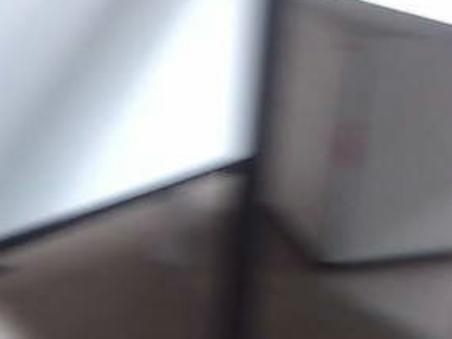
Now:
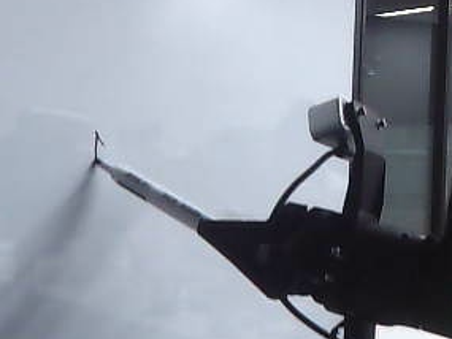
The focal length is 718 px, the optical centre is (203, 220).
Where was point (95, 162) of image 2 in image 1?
out of view
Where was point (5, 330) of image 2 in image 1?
out of view
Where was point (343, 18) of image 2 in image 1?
out of view
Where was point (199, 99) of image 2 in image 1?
out of view
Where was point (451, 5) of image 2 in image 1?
out of view
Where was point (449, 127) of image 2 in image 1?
out of view
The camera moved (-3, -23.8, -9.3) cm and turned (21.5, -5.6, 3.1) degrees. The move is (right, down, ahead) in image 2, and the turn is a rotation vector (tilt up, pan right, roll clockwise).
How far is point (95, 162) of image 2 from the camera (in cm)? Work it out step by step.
Same point in image 1: out of view, so can't triangulate
Depth by eye: about 55.0 cm
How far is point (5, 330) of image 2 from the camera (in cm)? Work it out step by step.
Same point in image 1: out of view, so can't triangulate
Depth by eye: about 51.5 cm
